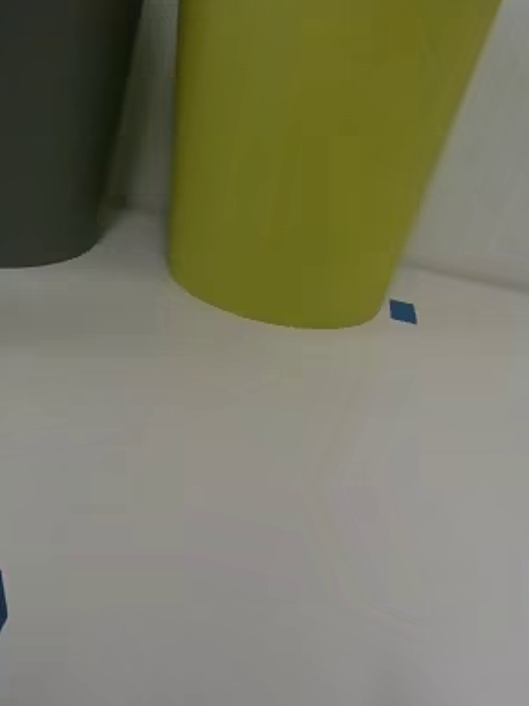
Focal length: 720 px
what is distance of point [238, 322] to the camera
Use centimeters. Return JSON. -> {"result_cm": 44.6}
what is distance of point [502, 626] to the camera
Use centimeters. Return JSON. -> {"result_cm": 25.8}
what is distance of point [522, 507] to the camera
Use centimeters. Return JSON. -> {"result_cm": 32.8}
